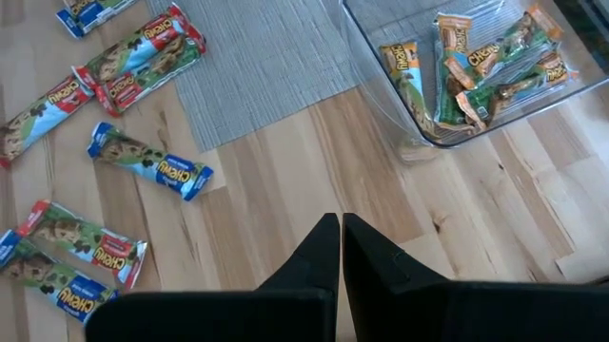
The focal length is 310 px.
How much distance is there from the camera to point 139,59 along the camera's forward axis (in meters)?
0.343

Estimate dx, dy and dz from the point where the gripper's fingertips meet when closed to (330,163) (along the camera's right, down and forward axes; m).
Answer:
(0.013, -0.027, 0.207)

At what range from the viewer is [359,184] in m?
0.310

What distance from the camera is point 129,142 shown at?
0.320 meters

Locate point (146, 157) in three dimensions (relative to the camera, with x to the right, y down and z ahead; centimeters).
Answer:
(-16.5, -1.5, 31.4)

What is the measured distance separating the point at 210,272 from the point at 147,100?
204 millimetres

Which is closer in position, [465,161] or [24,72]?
[465,161]

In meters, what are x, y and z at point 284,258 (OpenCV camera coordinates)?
(-0.023, 0.084, 0.298)

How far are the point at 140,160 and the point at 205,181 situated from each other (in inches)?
2.80

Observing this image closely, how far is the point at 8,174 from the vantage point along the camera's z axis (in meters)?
0.336

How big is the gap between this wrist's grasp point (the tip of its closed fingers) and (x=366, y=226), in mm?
18

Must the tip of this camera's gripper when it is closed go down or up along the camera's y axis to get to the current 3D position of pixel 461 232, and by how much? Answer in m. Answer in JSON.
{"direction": "down", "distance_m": 0.039}

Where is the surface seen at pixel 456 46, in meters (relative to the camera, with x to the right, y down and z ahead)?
(0.153, -0.130, 0.315)

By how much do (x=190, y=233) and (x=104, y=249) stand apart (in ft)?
0.266

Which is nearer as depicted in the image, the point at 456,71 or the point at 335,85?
the point at 456,71

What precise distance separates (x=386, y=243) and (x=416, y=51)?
29.3cm

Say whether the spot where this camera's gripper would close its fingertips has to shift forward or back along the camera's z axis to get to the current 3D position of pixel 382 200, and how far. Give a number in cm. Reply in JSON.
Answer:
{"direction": "forward", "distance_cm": 19.5}

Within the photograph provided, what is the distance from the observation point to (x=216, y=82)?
1.136 feet

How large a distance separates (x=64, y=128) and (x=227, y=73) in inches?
7.71

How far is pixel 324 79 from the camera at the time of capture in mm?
338

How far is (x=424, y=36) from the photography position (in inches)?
13.42

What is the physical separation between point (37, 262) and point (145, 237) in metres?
0.101

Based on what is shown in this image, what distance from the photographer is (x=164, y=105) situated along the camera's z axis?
0.344 m

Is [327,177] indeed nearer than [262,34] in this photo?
Yes

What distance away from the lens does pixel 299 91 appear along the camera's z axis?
1.104 feet
